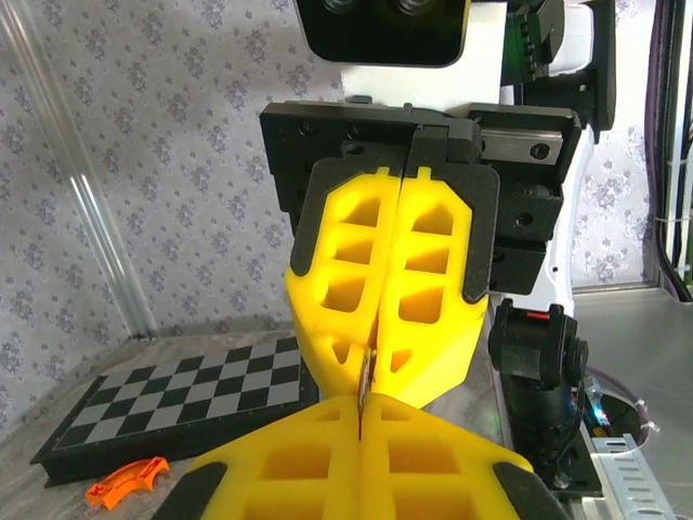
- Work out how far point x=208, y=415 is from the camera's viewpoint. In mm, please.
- 538 mm.
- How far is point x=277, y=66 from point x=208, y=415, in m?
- 0.545 m.
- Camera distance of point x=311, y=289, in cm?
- 10.6 cm.
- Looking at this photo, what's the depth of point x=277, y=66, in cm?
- 69.8 cm.
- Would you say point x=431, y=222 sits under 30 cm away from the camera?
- Yes.
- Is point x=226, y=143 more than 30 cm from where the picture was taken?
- Yes.
